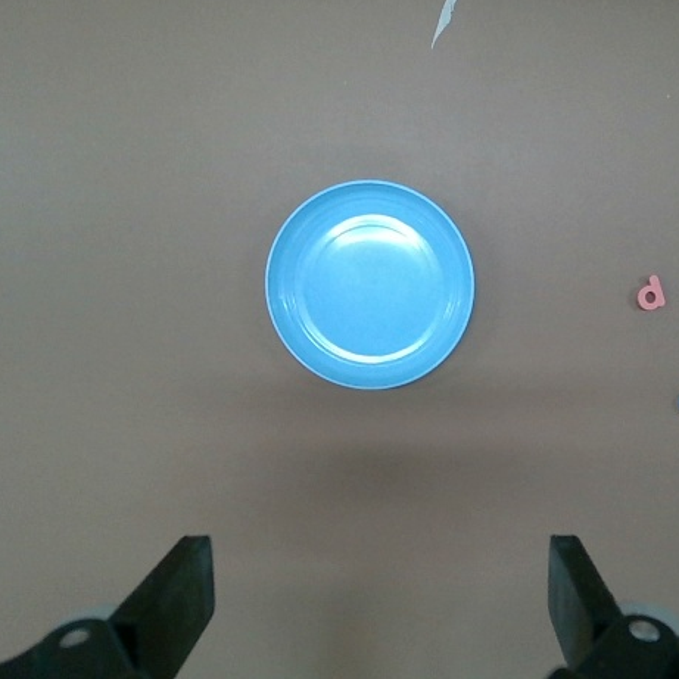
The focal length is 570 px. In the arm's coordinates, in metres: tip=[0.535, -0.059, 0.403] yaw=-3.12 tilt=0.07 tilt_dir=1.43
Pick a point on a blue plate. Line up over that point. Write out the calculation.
Blue plate: pixel (370, 267)
Spot straight below the gripper: (412, 330)
Gap right in the image ≈ -0.040 m
Gap up in the image ≈ 0.062 m
Image right, in the arm's axes = (cos(yaw), sin(yaw)) = (cos(-3.12), sin(-3.12)) = (-1.000, -0.022)
Image up, in the arm's axes = (-sin(yaw), cos(yaw)) = (0.022, -1.000)
Move = gap right × image right + gap up × image up = -0.040 × (-1.000, -0.022) + 0.062 × (0.022, -1.000) = (0.041, -0.061) m
New position = tip + move = (0.535, -0.059) + (0.041, -0.061) = (0.576, -0.120) m
Distance to move = √(0.041² + (-0.061)²) = 0.073 m
Lined up to begin with (within 0.02 m)? 0.073 ≥ 0.02, so no
